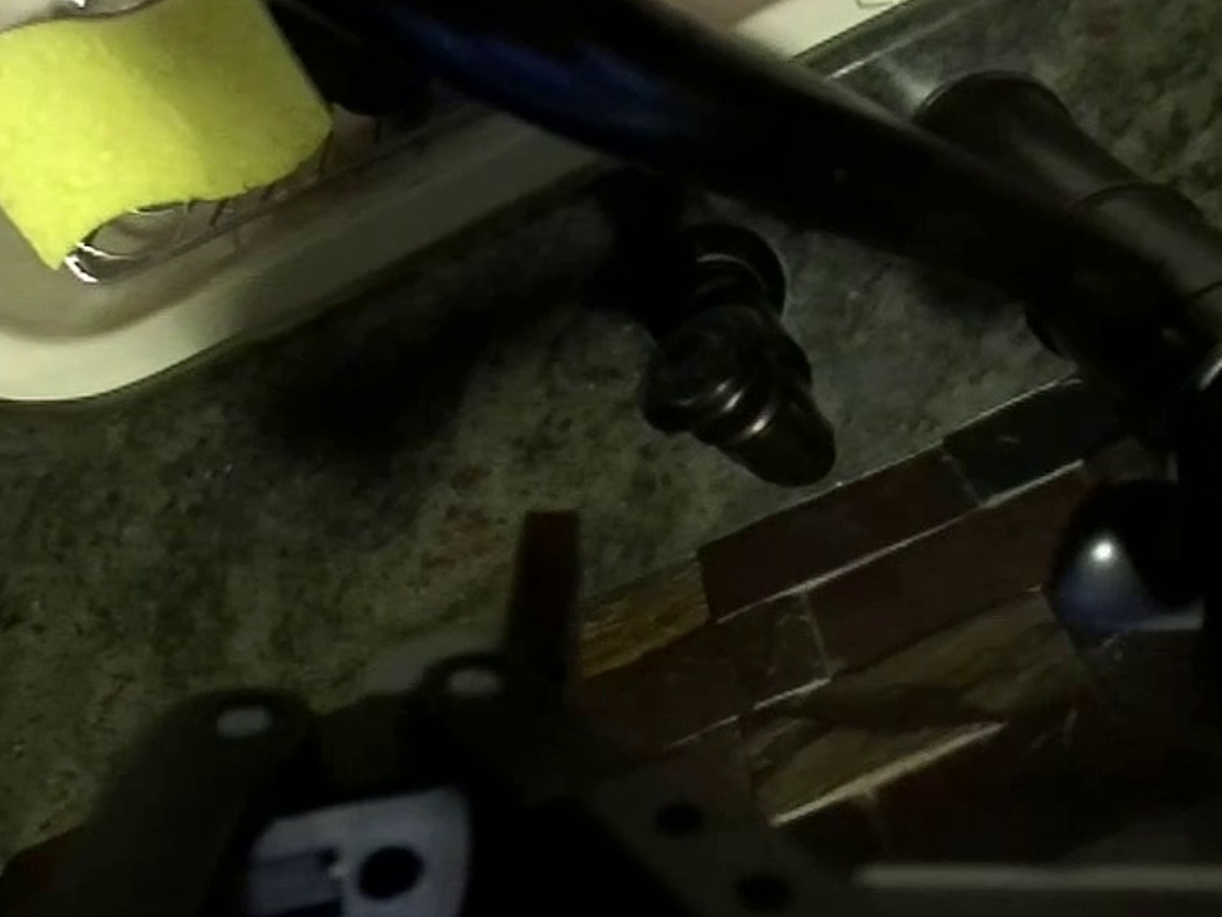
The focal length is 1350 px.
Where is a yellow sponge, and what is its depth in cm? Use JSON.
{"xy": [109, 116], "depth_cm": 45.6}
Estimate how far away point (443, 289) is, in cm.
44.5
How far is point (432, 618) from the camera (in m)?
0.500
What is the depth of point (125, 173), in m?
0.465
